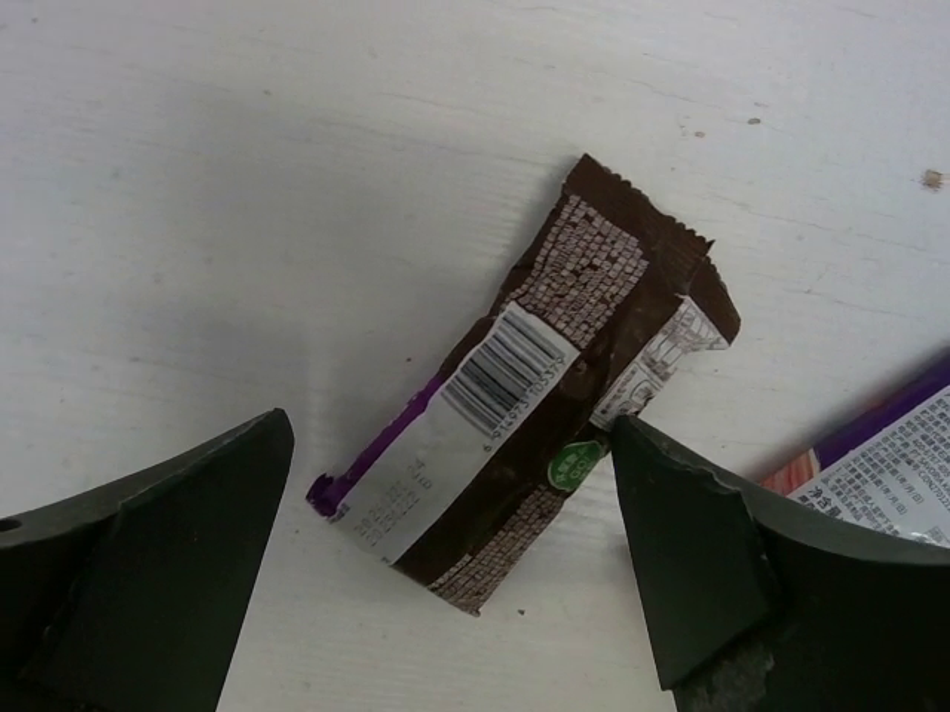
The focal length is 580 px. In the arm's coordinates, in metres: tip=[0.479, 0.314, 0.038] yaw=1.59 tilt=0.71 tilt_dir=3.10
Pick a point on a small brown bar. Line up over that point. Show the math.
Small brown bar: pixel (535, 393)
Going straight down, the gripper lands at: (450, 429)
Offset right in the picture ≈ 0.020 m
Offset up in the picture ≈ 0.012 m
Picture right, in the arm's axes = (cos(yaw), sin(yaw)) = (cos(1.59), sin(1.59)) = (-0.019, 1.000)
Picture up, in the arm's axes = (-sin(yaw), cos(yaw)) = (-1.000, -0.019)
Move = offset right * picture right + offset up * picture up = 0.020 * (-0.019, 1.000) + 0.012 * (-1.000, -0.019) = (-0.012, 0.020) m
New position = tip + move = (0.479, 0.314) + (-0.012, 0.020) = (0.467, 0.334) m
Length of the move = sqrt((-0.012)^2 + 0.020^2) = 0.023 m
Lined up before moving (within 0.02 m)? 0.023 >= 0.02, so no
